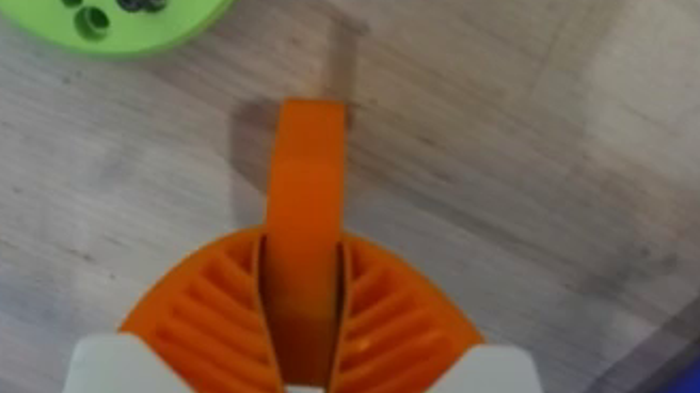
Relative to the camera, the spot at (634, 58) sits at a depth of 0.234m.
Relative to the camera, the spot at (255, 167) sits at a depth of 0.251m.
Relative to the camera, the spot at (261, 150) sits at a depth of 0.249m.
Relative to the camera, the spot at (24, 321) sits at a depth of 0.281m.
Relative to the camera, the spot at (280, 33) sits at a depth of 0.231m.
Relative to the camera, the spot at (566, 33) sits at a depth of 0.231m.
